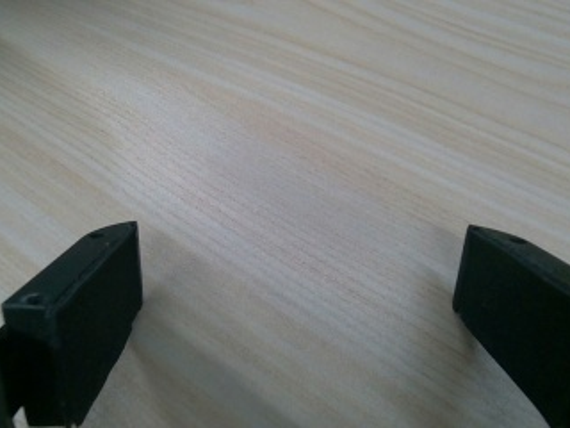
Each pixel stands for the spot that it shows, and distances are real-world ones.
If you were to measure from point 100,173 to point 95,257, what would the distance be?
63mm

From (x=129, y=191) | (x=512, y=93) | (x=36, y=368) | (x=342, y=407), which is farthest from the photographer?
(x=512, y=93)

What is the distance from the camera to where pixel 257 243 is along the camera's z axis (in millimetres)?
111

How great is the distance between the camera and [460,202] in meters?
0.12

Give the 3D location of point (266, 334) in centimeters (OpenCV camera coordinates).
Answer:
(-0.5, 3.1, 9.9)

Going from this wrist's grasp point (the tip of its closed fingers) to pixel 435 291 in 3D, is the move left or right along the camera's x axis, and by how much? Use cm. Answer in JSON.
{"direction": "right", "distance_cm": 3.9}

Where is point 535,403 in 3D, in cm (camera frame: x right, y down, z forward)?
(4.2, 3.2, 6.8)

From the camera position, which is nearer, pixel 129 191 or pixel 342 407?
pixel 342 407

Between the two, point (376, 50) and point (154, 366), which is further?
point (376, 50)

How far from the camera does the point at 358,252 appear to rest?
111mm

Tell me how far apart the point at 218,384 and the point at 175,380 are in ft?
0.04

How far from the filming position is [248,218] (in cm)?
11.5

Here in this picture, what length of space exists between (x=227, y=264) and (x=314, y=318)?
2.8cm

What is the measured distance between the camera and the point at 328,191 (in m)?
0.12

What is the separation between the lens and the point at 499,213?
0.12m

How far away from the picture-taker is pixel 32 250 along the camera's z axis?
0.11 m

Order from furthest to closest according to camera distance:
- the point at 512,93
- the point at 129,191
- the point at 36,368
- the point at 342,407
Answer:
the point at 512,93
the point at 129,191
the point at 342,407
the point at 36,368

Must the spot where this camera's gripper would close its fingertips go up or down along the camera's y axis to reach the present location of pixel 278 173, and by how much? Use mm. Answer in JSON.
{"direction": "up", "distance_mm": 19}

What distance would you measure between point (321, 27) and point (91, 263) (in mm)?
134

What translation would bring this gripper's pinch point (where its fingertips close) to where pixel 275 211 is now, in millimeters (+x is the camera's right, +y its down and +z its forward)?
(-4, -7, 3)

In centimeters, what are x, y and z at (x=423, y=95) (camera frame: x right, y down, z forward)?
(4.9, -4.2, 14.1)

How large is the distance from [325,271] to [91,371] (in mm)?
64

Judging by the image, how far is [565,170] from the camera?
5.03 inches

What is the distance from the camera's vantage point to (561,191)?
12.4 cm

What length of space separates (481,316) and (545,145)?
0.08 meters

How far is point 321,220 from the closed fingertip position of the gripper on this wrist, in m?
0.01
